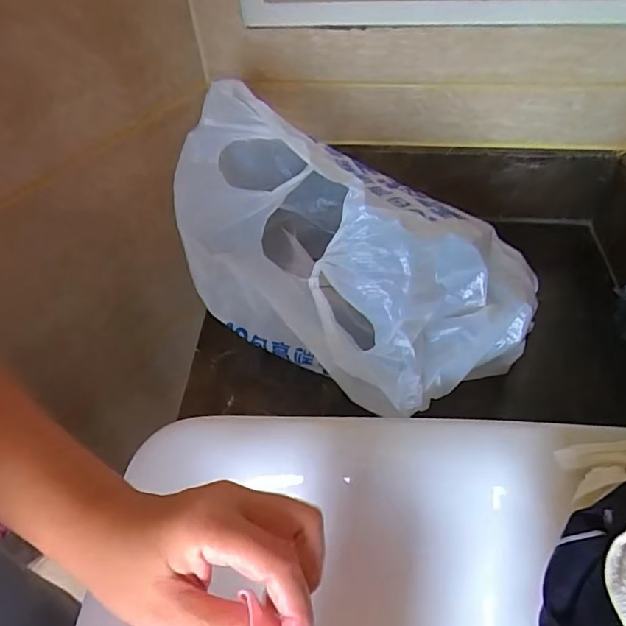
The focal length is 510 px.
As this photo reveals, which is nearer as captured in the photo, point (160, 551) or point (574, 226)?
point (160, 551)

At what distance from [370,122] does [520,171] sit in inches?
7.80

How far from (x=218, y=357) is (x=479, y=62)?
445 millimetres

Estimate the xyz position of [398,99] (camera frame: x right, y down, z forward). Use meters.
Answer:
(0.103, -0.256, 0.610)

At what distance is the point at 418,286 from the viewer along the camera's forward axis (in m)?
0.39

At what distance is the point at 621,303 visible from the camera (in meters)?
0.42

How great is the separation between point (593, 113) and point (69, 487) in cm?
65.0

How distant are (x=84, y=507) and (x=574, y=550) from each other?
0.842 ft

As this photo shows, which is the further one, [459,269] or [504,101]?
[504,101]

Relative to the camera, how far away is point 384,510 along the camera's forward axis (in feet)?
1.32

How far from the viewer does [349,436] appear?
40.4 centimetres

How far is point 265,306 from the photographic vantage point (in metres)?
0.50

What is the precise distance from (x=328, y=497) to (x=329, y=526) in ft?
0.07

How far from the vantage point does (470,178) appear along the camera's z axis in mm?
650

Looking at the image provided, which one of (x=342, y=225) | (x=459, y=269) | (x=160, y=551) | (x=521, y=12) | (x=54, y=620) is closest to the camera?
(x=160, y=551)

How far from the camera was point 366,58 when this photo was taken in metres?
0.58

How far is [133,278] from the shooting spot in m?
0.66

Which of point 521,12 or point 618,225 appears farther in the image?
point 618,225

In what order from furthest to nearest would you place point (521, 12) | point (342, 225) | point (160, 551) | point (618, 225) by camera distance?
point (618, 225)
point (521, 12)
point (342, 225)
point (160, 551)

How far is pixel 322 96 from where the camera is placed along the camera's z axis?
24.81 inches

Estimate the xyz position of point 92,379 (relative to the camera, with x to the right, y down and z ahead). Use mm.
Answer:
(-280, 85, 645)

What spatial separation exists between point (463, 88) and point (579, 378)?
0.36m

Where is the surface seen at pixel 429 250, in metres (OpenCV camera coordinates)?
(0.093, -0.050, 0.404)
